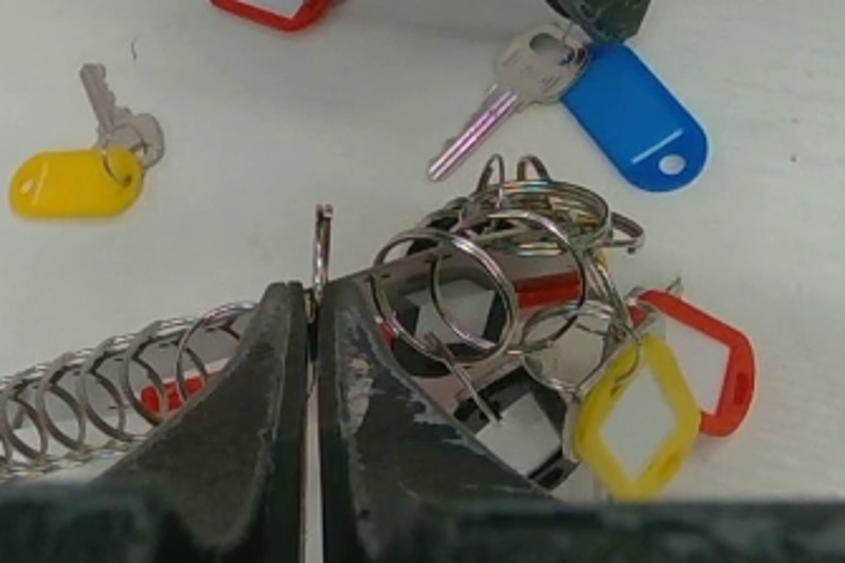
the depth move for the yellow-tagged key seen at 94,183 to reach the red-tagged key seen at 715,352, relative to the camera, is closer
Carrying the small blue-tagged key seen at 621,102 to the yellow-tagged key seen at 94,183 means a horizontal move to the left in the frame.
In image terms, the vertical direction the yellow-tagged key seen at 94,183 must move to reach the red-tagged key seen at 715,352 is down.
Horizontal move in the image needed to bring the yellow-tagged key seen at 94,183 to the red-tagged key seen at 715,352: right.
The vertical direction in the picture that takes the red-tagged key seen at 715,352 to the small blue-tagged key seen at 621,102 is up.
